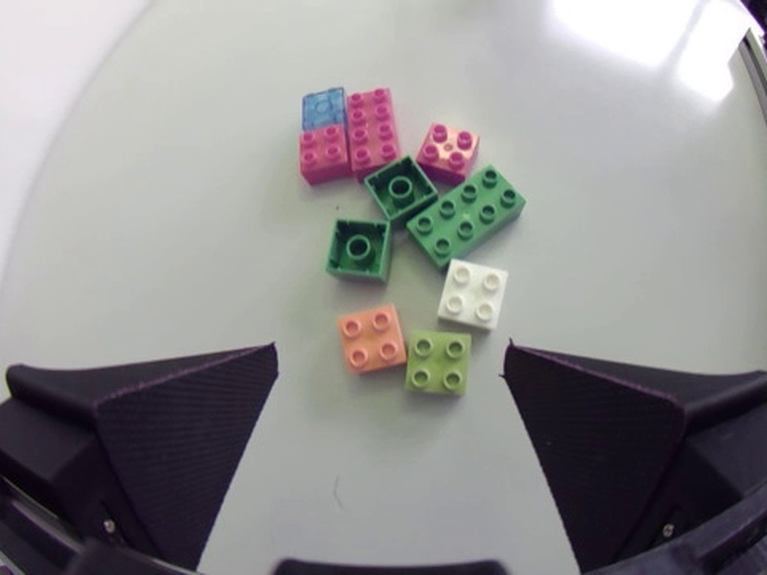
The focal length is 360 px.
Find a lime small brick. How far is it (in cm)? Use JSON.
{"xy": [440, 363], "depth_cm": 17.6}
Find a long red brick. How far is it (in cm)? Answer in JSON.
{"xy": [369, 130], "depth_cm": 22.1}
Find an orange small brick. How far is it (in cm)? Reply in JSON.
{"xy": [369, 339], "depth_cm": 18.5}
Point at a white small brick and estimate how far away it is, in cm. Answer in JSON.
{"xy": [473, 294], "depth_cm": 18.2}
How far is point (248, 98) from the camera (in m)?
0.276
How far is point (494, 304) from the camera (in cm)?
17.9
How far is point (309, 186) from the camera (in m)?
0.238
